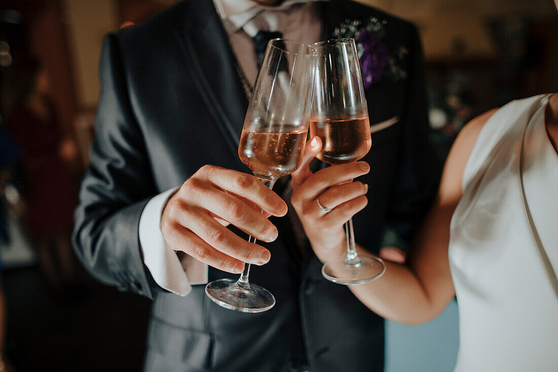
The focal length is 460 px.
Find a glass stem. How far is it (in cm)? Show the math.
Pixel: (252, 239)
Opposite edges: (241, 286), (268, 178)
Span in the image = sqrt((268 - 241)**2 + (286 - 178)**2) = 111 px
True span ~ 9.7 cm
Distance from the camera = focal length * true span / span in the image = 460 * 9.7 / 111 = 40.2 cm
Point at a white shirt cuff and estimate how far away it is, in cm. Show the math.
Pixel: (166, 255)
Opposite edges: (145, 205), (187, 294)
Span in the image = sqrt((187 - 145)**2 + (294 - 205)**2) = 98 px
True span ~ 8.4 cm
Distance from the camera = focal length * true span / span in the image = 460 * 8.4 / 98 = 39.4 cm
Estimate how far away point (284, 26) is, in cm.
49.3
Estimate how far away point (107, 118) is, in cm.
47.3
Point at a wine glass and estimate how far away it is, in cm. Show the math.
Pixel: (272, 146)
Opposite edges: (236, 309), (294, 41)
Span in the image = sqrt((294 - 236)**2 + (309 - 41)**2) = 274 px
True span ~ 21.0 cm
Distance from the camera = focal length * true span / span in the image = 460 * 21.0 / 274 = 35.3 cm
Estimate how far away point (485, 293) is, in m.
0.413
